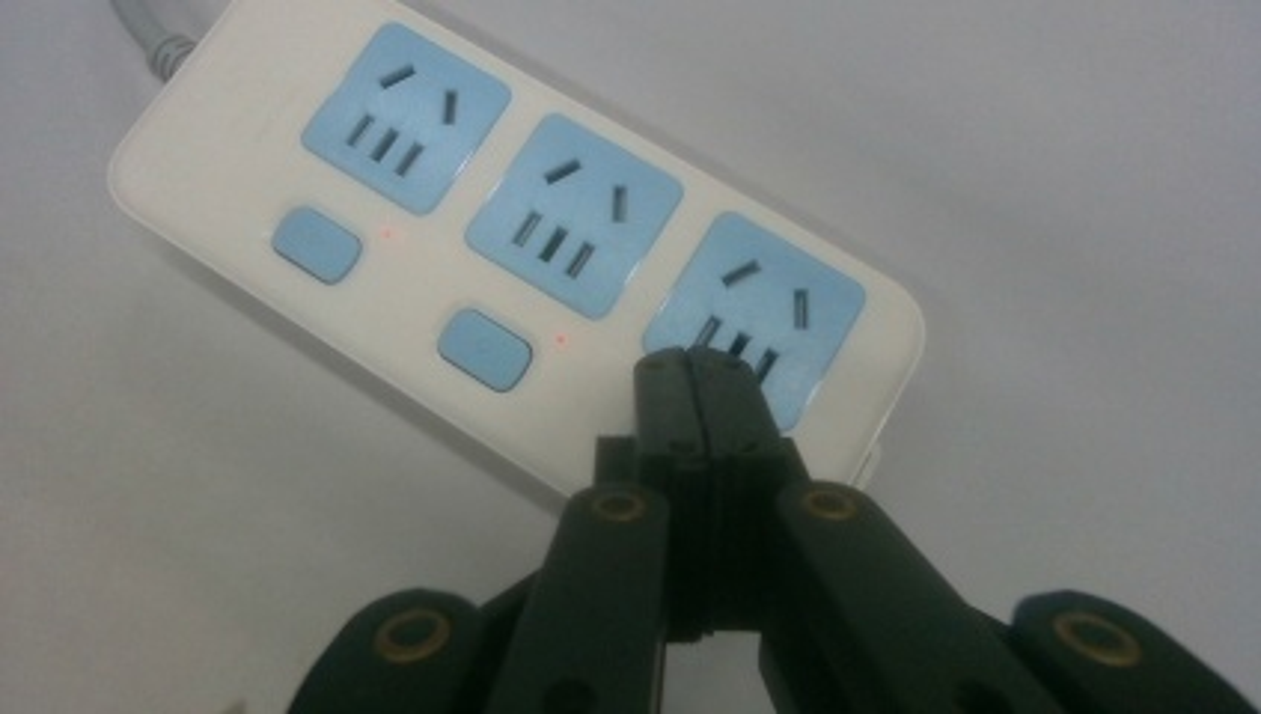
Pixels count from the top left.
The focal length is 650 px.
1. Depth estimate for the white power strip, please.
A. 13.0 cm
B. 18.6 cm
A. 13.0 cm
